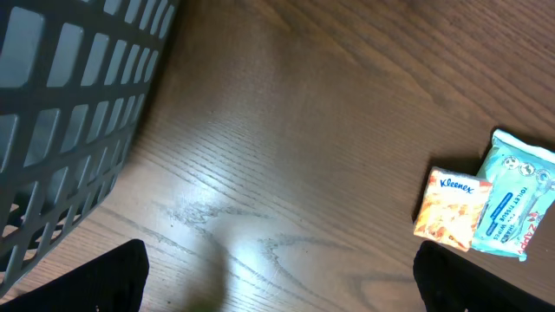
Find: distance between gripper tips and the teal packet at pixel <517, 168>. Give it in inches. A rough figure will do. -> around 12 in
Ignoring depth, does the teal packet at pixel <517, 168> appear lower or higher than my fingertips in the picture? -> higher
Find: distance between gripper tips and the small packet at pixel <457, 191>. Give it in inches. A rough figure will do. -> around 10 in
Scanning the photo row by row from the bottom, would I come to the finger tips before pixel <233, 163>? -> yes
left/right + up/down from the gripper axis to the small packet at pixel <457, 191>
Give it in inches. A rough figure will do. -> right 7 in, down 3 in
